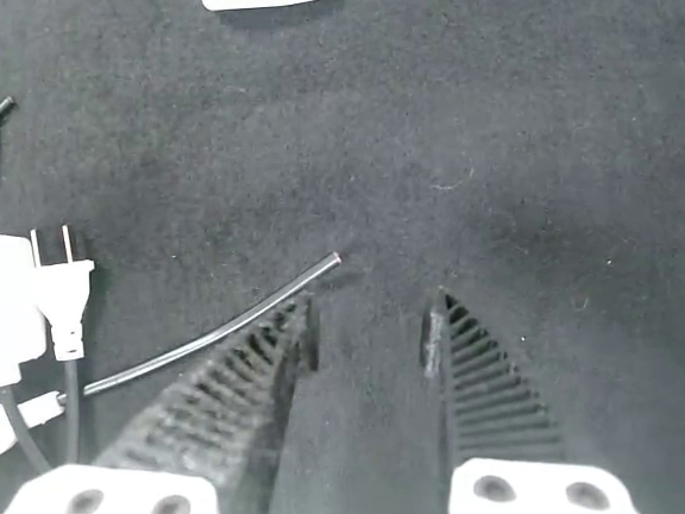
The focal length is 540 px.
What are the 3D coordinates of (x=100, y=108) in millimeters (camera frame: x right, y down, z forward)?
(-97, -59, 217)

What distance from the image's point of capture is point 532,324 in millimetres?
203

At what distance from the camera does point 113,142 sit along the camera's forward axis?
0.216 meters

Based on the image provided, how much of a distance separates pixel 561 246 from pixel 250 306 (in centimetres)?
12.1

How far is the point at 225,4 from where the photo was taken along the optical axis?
8.21 inches

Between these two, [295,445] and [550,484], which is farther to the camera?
[295,445]

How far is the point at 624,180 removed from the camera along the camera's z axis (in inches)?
7.93

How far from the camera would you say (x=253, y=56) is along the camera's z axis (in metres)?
0.213

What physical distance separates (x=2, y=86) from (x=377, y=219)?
162 millimetres

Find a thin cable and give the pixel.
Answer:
(221,333)

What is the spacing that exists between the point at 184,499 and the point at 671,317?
18.9 cm

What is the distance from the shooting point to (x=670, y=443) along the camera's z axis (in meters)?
0.198

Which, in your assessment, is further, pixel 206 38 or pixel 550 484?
pixel 206 38

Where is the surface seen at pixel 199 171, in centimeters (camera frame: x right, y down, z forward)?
(-5.7, -3.4, 21.4)

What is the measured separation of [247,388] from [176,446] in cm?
1.7

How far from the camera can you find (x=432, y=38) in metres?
0.207

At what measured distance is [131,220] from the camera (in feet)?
0.707
